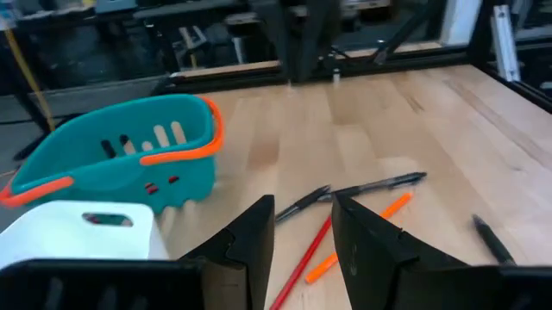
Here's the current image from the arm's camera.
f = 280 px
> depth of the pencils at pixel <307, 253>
284 millimetres
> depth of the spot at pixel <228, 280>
43 millimetres
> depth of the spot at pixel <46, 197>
278 millimetres
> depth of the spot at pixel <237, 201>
358 millimetres
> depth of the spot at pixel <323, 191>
349 millimetres
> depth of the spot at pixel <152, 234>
241 millimetres
